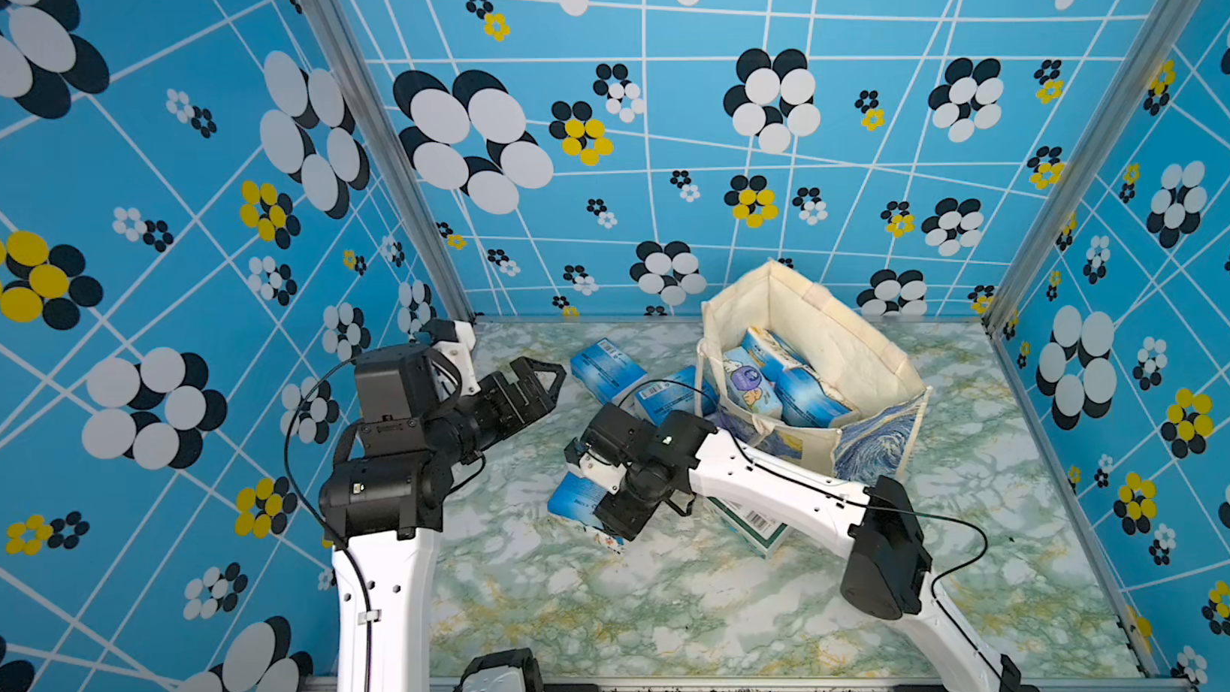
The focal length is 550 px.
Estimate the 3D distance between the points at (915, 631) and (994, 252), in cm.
83.7
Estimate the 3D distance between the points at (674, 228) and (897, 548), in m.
0.747
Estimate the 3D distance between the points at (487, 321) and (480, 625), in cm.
66.3
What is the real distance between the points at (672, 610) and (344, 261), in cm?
74.5
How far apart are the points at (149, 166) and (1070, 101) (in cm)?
122.3
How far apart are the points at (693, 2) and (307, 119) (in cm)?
57.0
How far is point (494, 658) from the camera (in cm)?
68.0
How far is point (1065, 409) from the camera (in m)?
1.057
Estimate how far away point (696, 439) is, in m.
0.600
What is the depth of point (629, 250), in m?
1.131
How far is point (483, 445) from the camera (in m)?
0.567
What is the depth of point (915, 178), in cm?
101.2
